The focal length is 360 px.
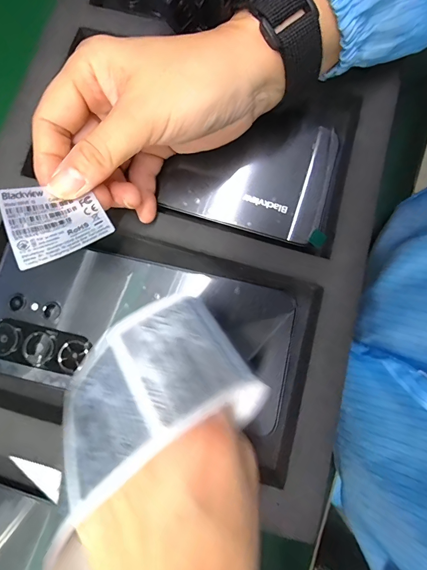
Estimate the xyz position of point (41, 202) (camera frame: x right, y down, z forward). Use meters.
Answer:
(-0.077, -0.038, 0.156)

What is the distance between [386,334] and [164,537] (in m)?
0.180

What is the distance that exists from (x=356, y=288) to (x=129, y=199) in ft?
0.422

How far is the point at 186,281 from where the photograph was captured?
8.24 inches

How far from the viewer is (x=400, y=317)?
0.799 feet

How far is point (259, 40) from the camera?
143 millimetres

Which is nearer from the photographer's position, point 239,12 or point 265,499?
point 239,12

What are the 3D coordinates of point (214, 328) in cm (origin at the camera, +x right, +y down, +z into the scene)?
(0.0, 1.5, 14.9)

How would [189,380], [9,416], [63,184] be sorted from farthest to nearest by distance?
[9,416] > [63,184] > [189,380]

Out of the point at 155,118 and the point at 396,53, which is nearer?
the point at 155,118

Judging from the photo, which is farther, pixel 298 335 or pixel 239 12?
pixel 298 335

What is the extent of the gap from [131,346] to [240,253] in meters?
0.084

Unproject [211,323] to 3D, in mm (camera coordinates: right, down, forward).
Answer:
(-1, 13, 150)

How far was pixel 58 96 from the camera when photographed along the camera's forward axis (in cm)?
15.0

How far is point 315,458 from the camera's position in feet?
0.645

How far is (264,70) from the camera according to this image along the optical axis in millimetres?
148

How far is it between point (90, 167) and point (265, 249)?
0.100m

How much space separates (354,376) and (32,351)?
208mm

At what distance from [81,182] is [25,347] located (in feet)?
0.336

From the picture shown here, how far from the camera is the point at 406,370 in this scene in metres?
0.227

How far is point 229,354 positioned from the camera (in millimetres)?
143

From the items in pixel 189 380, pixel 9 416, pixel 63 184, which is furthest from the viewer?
pixel 9 416

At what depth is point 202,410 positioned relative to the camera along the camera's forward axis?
0.423ft
